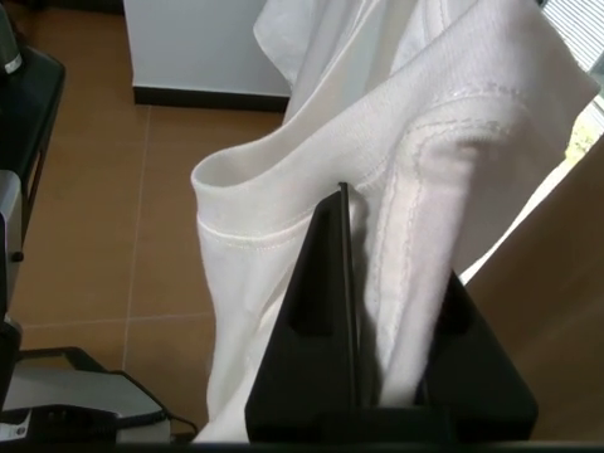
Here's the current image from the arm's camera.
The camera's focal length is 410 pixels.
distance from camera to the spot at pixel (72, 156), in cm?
It's roughly 158.2 centimeters from the lens.
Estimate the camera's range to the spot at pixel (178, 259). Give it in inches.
Maybe 53.7 inches.
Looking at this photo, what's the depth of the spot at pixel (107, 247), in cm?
Approximately 135.8 centimeters.
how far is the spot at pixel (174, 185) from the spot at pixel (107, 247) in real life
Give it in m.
roughly 0.339 meters
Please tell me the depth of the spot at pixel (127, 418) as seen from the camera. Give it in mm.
846 millimeters or so.
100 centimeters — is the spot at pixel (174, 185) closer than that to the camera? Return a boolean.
false
